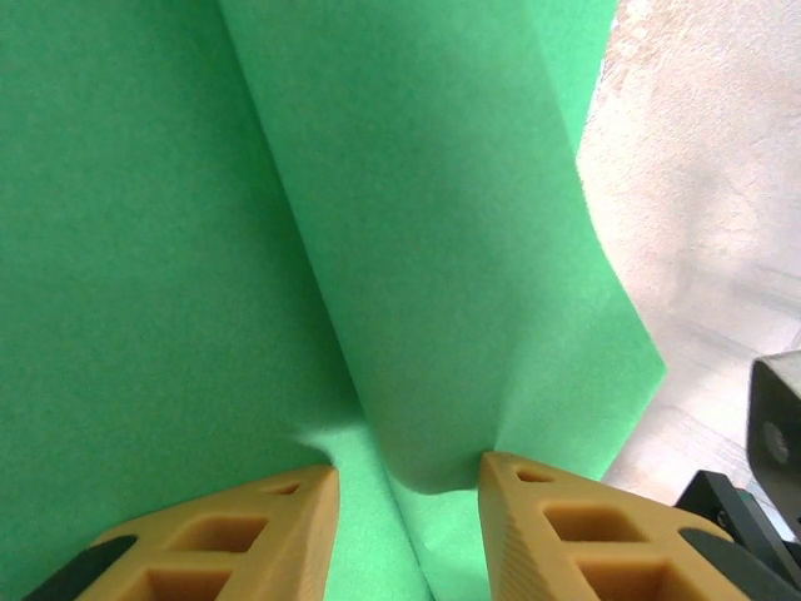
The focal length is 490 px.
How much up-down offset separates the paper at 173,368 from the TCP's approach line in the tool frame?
3.5 centimetres up
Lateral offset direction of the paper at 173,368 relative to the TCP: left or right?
left
